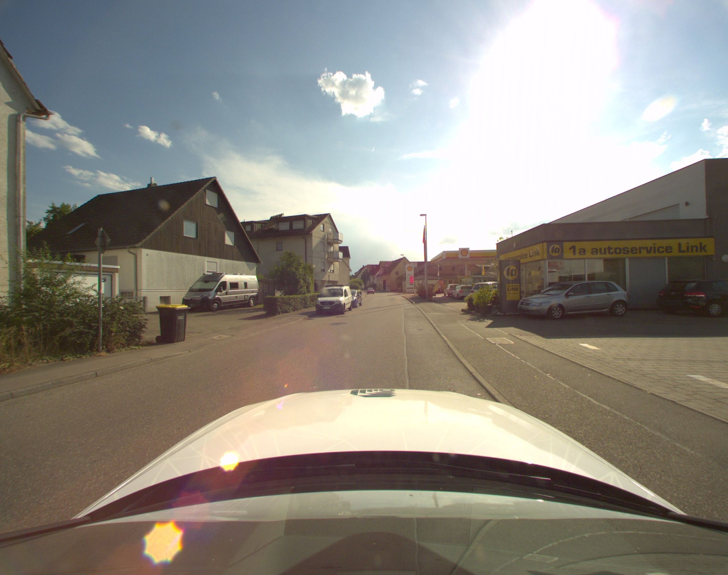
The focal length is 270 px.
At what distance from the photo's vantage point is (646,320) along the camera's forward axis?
10110 millimetres

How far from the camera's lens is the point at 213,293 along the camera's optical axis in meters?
17.5

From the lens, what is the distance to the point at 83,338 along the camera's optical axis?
19.8 feet

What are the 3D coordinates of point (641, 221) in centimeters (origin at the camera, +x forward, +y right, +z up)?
(1597, 1597, 373)

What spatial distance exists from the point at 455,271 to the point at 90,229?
72.9 meters

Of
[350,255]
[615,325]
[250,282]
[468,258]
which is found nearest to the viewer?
[615,325]

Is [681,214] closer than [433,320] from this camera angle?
No

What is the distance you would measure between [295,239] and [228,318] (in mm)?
23558

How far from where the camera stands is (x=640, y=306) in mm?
12904

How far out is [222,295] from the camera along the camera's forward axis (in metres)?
18.4

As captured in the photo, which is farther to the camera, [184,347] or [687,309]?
[687,309]

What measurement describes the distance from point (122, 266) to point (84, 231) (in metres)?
6.43

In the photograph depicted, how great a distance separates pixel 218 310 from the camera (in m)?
18.3

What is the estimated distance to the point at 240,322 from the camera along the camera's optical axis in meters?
12.6

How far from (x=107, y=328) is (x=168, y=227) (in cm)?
1451

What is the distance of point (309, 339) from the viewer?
8300mm

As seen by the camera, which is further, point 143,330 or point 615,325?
point 615,325

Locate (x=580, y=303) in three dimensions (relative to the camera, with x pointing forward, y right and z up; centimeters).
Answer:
(1104, 856, -69)

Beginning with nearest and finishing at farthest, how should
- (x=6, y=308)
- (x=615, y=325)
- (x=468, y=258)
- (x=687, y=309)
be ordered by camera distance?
1. (x=6, y=308)
2. (x=615, y=325)
3. (x=687, y=309)
4. (x=468, y=258)

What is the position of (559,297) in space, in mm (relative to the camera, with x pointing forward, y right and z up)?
(11182, 7798, -460)

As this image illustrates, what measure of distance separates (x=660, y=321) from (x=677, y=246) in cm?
558

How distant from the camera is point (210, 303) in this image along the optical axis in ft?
57.1

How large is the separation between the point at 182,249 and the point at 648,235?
27.0 meters
